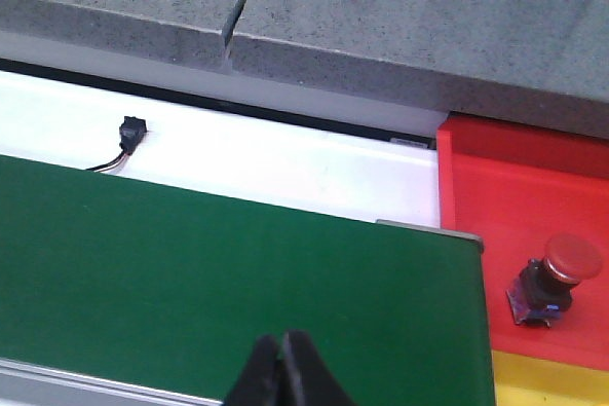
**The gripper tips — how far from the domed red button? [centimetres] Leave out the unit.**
31.1

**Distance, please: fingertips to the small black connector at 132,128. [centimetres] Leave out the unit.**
42.4

